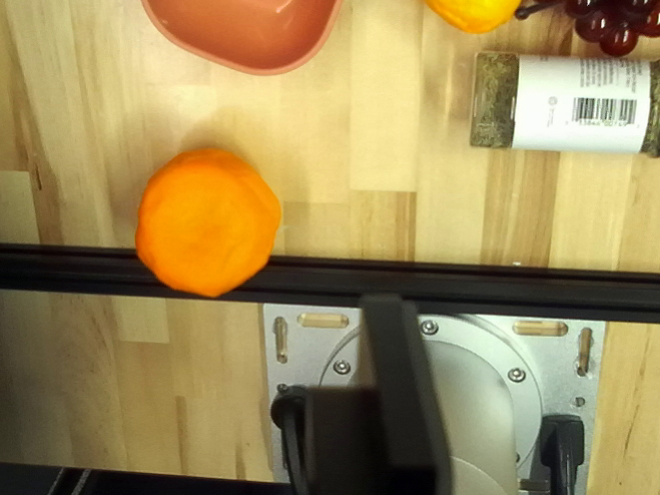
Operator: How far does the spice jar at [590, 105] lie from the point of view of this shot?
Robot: 48.6 centimeters
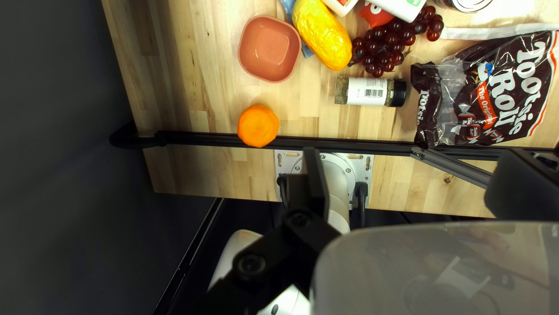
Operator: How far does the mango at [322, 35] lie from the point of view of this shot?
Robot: 43.8 centimeters
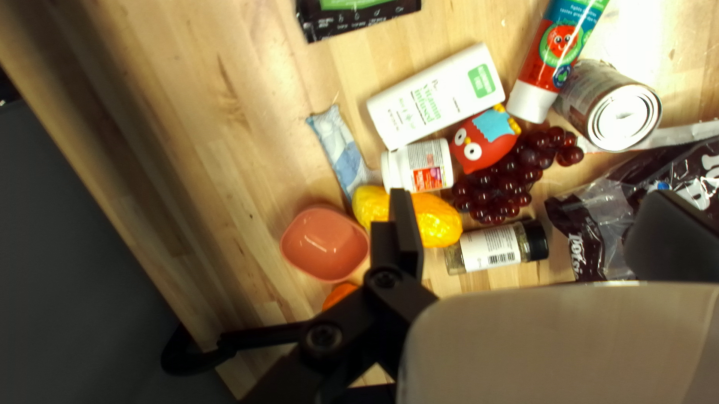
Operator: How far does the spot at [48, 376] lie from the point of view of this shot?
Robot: 42.5 centimeters
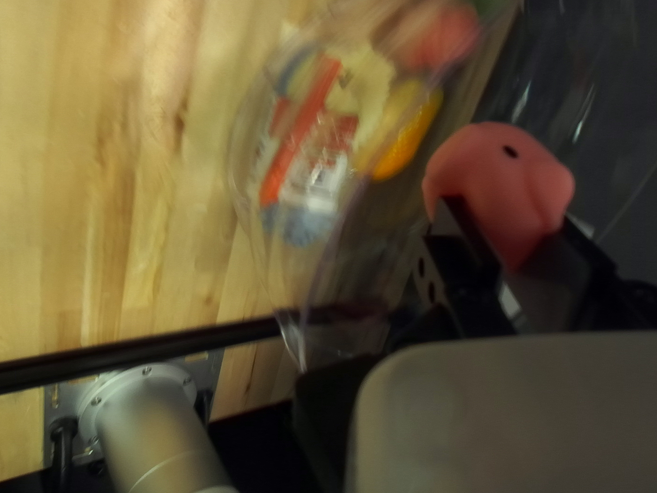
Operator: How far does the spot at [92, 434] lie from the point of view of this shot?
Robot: 47.2 centimeters
